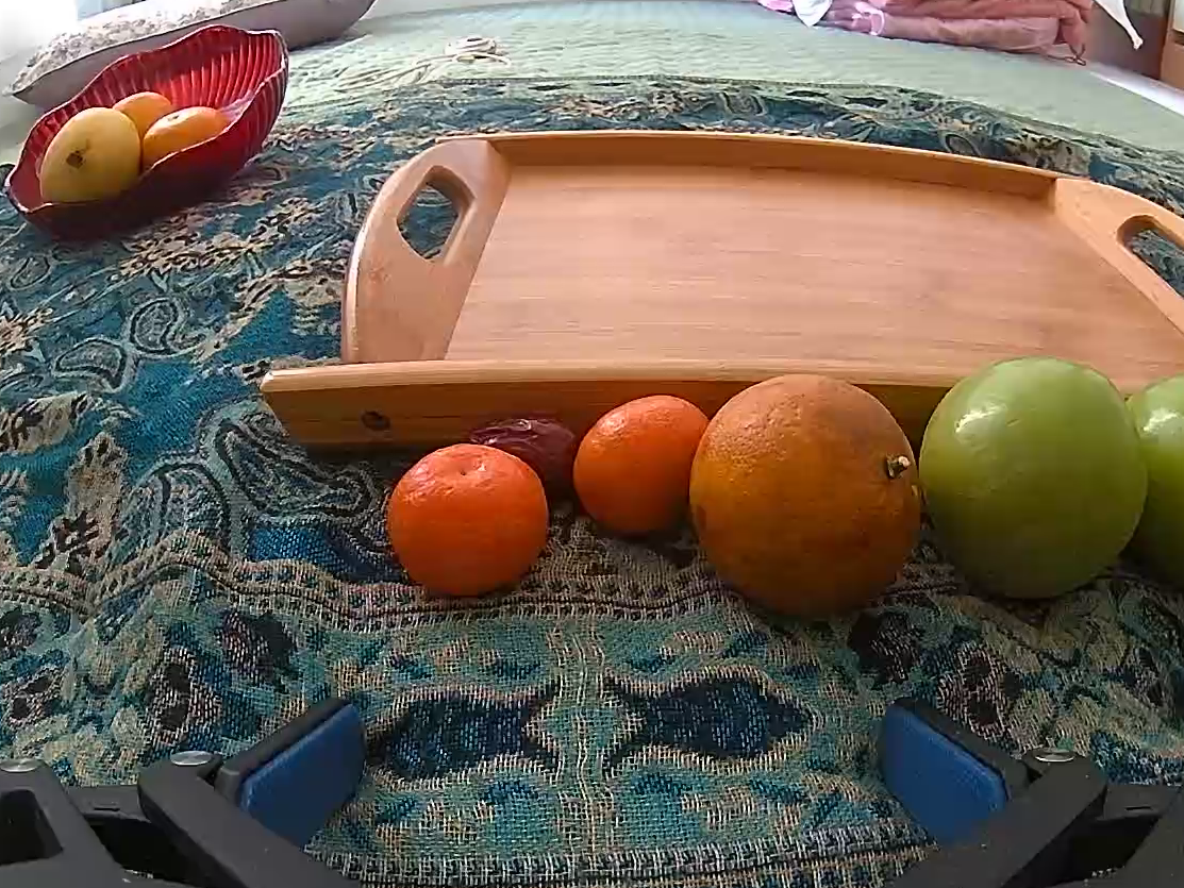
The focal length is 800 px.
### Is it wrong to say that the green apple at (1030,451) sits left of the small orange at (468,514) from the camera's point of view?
yes

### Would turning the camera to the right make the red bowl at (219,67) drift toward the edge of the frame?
yes

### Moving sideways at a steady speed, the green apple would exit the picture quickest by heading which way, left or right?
right

